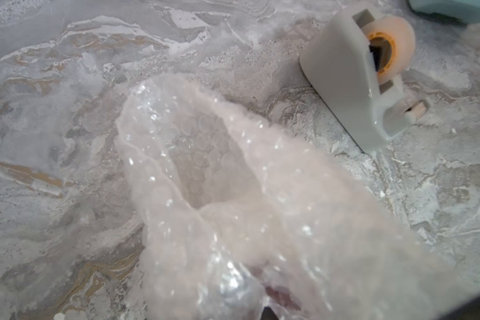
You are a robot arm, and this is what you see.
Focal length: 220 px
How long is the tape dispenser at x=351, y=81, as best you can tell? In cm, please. 10.7 centimetres.
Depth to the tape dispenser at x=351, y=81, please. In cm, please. 19.2 centimetres.
